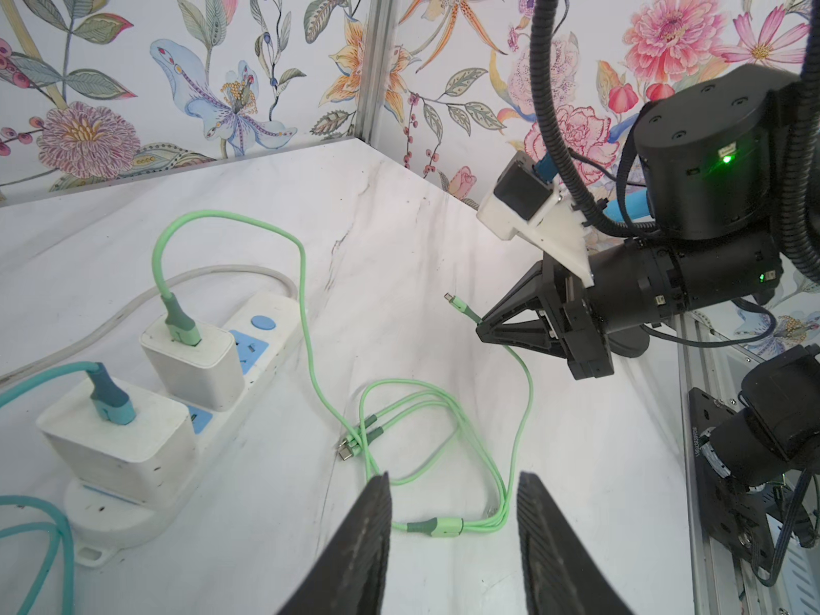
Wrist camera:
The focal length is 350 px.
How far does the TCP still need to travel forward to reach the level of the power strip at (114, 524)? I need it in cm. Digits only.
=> 5.3
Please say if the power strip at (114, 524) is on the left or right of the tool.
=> left
